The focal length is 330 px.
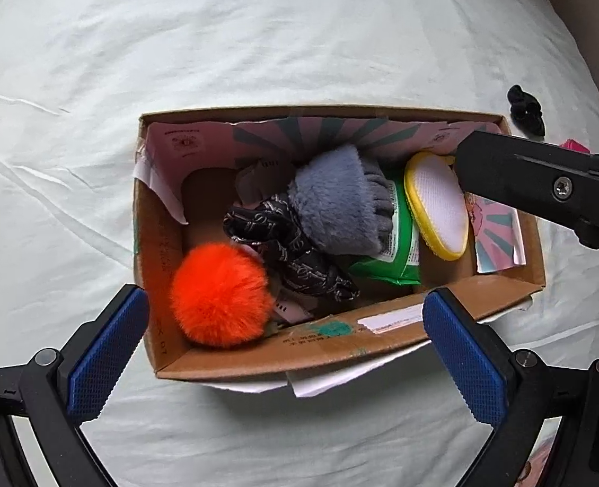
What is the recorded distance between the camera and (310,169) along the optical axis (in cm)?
24.0

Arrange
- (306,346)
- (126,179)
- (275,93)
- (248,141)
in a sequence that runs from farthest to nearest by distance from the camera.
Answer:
(275,93)
(126,179)
(248,141)
(306,346)

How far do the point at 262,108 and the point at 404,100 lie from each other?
210 millimetres

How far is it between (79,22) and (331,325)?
0.45 metres

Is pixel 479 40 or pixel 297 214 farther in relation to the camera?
pixel 479 40

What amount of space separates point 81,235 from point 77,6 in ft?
1.04

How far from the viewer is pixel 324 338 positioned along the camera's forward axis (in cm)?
22.3

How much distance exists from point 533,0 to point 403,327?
0.75 metres

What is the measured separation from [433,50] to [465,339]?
40.9 cm

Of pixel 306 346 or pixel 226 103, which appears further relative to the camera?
pixel 226 103

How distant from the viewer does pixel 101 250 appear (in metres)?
0.26

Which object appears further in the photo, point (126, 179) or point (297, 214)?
point (126, 179)

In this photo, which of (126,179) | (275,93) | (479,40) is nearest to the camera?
(126,179)

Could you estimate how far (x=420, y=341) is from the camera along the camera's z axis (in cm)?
20.6

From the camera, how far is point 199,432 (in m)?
0.26

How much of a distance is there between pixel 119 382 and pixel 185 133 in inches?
8.96

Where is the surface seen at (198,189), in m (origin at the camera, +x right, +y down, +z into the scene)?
(-0.089, -0.046, 0.275)

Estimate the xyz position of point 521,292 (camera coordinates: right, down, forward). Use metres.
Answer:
(0.189, 0.048, 0.230)

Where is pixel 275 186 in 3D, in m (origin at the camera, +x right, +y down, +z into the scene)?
(-0.020, -0.048, 0.275)

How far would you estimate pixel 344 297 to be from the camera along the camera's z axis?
0.881 ft

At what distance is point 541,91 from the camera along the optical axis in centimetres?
38.2

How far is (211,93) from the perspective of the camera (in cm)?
29.5

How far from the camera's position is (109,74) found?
0.28m
